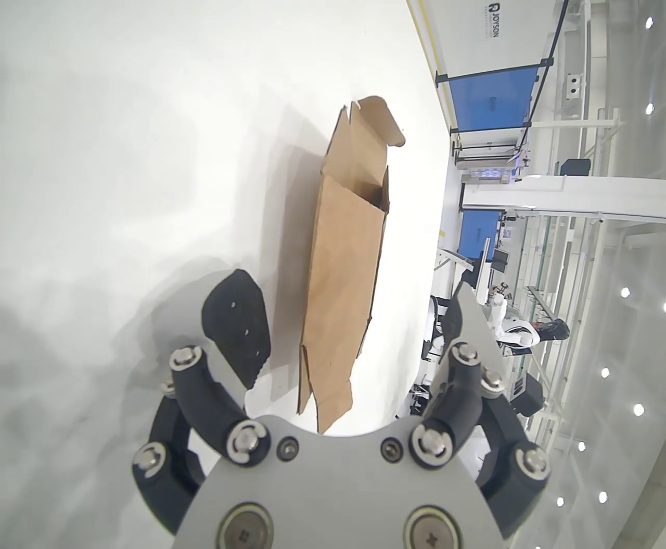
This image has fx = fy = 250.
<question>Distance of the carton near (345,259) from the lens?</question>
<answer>From the lens, the carton near (345,259) is about 0.142 m away.</answer>
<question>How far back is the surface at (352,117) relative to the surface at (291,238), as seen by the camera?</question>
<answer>The range offset of the surface at (352,117) beyond the surface at (291,238) is 0.037 m.</answer>
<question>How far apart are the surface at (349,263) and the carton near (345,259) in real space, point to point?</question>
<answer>In the real scene, the surface at (349,263) and the carton near (345,259) are separated by 0.005 m, point to point.</answer>
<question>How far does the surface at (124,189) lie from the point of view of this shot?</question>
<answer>From where the picture was taken, the surface at (124,189) is about 0.071 m away.</answer>
